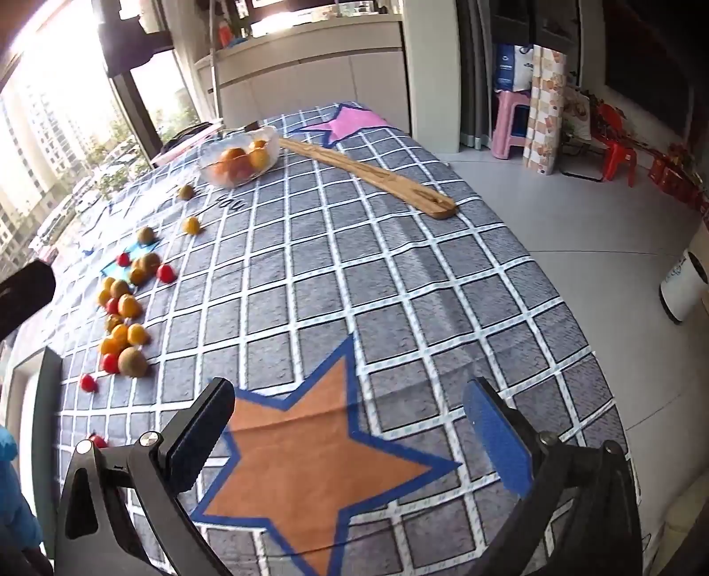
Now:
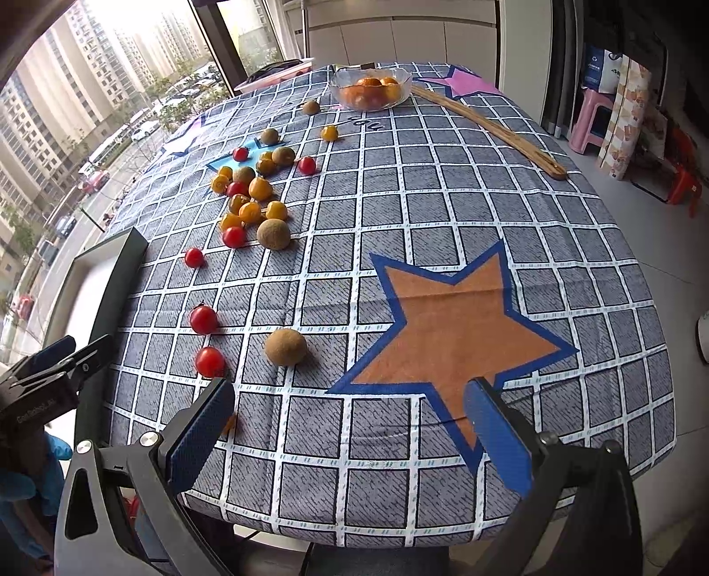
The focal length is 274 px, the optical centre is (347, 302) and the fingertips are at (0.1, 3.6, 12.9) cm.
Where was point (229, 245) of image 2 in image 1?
[108, 371]
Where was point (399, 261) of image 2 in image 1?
[234, 386]
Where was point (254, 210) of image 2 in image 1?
[121, 334]
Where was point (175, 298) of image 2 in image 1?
[82, 421]
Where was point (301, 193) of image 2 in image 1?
[160, 308]
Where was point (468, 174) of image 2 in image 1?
[321, 249]
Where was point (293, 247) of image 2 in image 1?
[151, 373]
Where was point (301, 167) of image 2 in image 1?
[160, 276]
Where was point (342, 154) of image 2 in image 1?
[200, 251]
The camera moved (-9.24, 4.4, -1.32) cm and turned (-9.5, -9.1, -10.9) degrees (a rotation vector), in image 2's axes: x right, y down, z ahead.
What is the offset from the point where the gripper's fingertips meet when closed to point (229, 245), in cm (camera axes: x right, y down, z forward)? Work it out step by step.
In image 1: (108, 371)
Lens distortion: too large to triangulate
Depth ≈ 22.7 cm
Right of the camera ≈ -10.6 cm
Down from the camera ≈ -5.2 cm
Offset = (right, down, depth) − fingertips = (-10.6, -5.2, 22.7) − (0.1, 3.6, 12.9) = (-10.7, -8.8, 9.8) cm
Is that point where the fingertips would close? no
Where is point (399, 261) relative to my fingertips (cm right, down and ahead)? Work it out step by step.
In image 1: (234, 386)
Lens distortion: too large to triangulate
Depth ≈ 19.4 cm
Right of the camera ≈ 3.8 cm
Down from the camera ≈ -3.0 cm
Offset = (right, down, depth) − fingertips = (3.8, -3.0, 19.4) − (0.1, 3.6, 12.9) = (3.7, -6.6, 6.5) cm
Is that point where the fingertips would close? no
